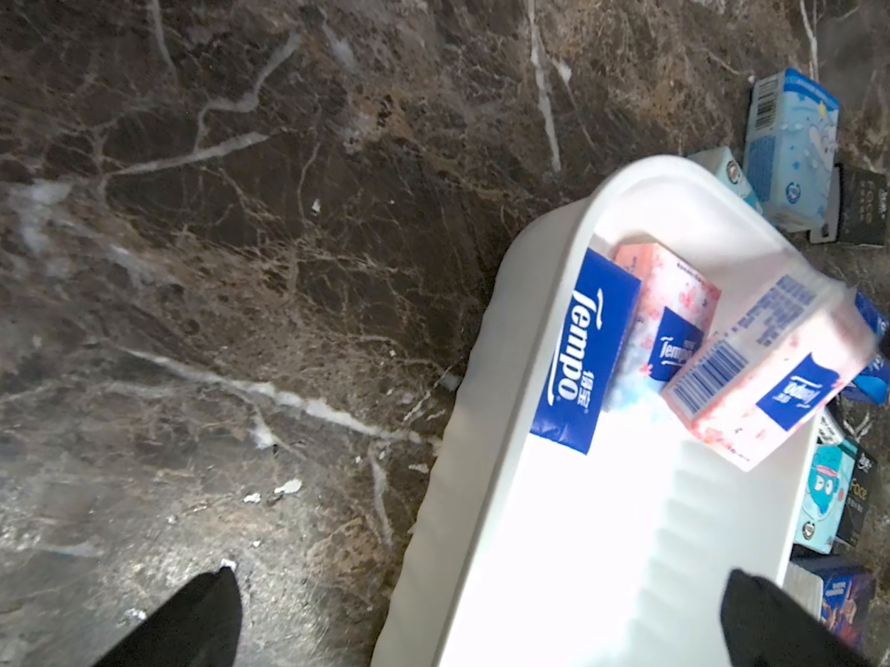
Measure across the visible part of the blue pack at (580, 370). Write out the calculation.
True span ≈ 6.7 cm
Edges: (557, 442), (615, 264)
Span in the image = √((615 - 557)² + (442 - 264)²) = 187 px
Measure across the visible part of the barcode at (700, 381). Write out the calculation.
True span ≈ 2.9 cm
Edges: (681, 402), (733, 348)
Span in the image = √((733 - 681)² + (402 - 348)²) = 75 px
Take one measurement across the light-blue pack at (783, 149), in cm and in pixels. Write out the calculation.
True span ≈ 5.2 cm
Edges: (747, 144), (834, 156)
Span in the image = √((834 - 747)² + (156 - 144)²) = 88 px
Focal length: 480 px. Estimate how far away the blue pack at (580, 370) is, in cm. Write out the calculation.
Depth = focal length × true span / span in the image = 480 × 6.7 / 187 = 17.2 cm
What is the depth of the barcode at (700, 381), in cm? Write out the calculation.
Depth = focal length × true span / span in the image = 480 × 2.9 / 75 = 18.6 cm
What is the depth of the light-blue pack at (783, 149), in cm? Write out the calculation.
Depth = focal length × true span / span in the image = 480 × 5.2 / 88 = 28.4 cm
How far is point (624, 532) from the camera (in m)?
0.242
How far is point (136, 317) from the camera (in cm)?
14.3
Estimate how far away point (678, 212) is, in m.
0.196
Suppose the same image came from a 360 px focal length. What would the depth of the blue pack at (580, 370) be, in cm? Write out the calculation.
Depth = focal length × true span / span in the image = 360 × 6.7 / 187 = 12.9 cm
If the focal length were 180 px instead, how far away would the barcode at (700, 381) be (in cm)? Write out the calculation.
Depth = focal length × true span / span in the image = 180 × 2.9 / 75 = 7.0 cm
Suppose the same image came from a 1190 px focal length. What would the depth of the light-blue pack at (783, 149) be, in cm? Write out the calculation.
Depth = focal length × true span / span in the image = 1190 × 5.2 / 88 = 70.3 cm
